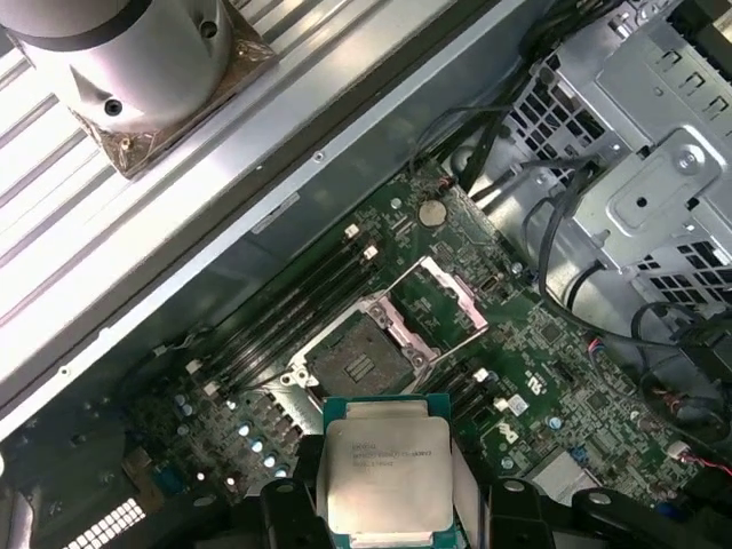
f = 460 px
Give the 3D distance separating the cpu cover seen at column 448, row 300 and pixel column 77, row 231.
Roughly 304 mm.
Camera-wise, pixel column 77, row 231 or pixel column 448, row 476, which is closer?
Pixel column 448, row 476.
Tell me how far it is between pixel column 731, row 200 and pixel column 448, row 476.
Roughly 233 mm.
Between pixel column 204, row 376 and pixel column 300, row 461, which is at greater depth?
Pixel column 204, row 376.
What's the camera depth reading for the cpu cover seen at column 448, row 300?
Roughly 333 mm.
